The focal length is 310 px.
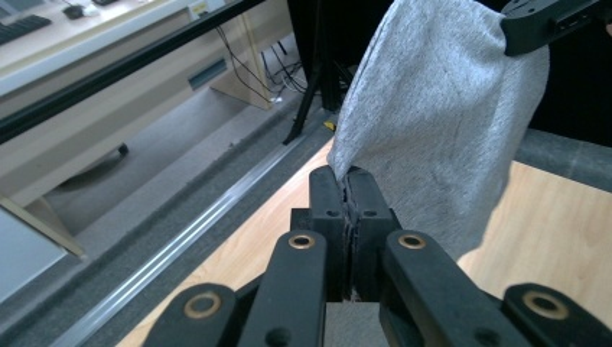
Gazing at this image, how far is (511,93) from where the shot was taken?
0.586 feet

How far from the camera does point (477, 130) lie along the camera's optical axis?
0.18m

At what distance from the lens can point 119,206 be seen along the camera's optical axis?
146.8cm

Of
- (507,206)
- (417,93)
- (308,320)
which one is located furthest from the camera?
(507,206)

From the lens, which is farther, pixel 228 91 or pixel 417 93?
pixel 228 91

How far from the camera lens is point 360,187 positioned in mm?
98

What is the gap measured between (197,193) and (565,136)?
5.038ft

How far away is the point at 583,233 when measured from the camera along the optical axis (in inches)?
18.06

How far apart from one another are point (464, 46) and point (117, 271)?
1431mm

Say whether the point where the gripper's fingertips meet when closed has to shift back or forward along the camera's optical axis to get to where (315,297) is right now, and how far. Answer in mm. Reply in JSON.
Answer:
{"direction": "back", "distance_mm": 58}

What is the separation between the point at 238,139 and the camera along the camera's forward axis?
1.66 metres

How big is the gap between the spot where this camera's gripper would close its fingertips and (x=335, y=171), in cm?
1.0

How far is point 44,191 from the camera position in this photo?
113.1 cm

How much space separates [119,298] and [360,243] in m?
1.35

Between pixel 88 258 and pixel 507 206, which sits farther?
pixel 88 258

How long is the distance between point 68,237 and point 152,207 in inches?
13.35

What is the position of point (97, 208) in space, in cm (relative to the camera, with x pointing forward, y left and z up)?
(147.5, 99.2, -16.6)

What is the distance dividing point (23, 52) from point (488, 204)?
132.3 cm

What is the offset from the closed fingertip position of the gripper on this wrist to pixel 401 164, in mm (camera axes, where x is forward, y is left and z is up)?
(50, -40, 12)

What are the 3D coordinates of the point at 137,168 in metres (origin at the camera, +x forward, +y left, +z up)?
(1.625, 0.879, 0.028)

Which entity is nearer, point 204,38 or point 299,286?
point 299,286

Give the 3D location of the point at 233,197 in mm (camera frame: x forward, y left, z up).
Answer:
(1399, 327, -105)

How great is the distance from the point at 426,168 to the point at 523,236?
40.7 centimetres

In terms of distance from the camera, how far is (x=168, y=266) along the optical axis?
3.988ft

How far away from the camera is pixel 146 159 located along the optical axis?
1662 mm

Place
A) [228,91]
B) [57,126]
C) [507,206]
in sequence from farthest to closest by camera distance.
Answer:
[228,91]
[57,126]
[507,206]

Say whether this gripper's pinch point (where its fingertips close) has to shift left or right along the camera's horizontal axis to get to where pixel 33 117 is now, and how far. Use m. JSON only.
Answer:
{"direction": "left", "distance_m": 0.672}
